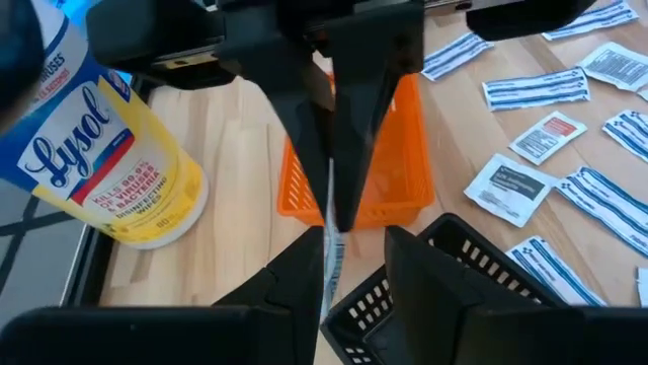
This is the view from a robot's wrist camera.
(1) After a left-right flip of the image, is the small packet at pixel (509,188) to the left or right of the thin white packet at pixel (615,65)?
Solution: right
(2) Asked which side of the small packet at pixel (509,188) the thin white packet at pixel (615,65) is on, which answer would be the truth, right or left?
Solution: right
